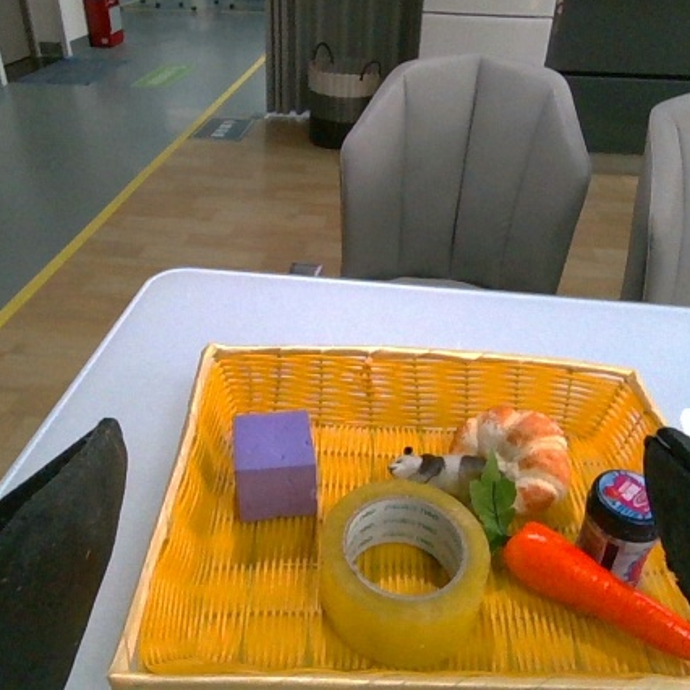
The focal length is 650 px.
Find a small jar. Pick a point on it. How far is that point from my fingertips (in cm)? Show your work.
Where the fingertips would meet: at (376, 445), depth ≈ 10.2 cm
Small jar: at (617, 520), depth ≈ 40.8 cm
Forward = object depth - fingertip depth = 40.8 - 10.2 = 30.6 cm
Right of the fingertips ≈ 18.1 cm
Down from the fingertips ≈ 11.3 cm
Straight-line distance = sqrt(forward^2 + right^2 + down^2) = sqrt(30.6^2 + 18.1^2 + 11.3^2) = 37.3 cm
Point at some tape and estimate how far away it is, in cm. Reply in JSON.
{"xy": [405, 570], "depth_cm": 46.1}
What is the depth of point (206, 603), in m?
0.436
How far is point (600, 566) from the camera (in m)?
0.426
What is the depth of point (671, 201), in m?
0.978
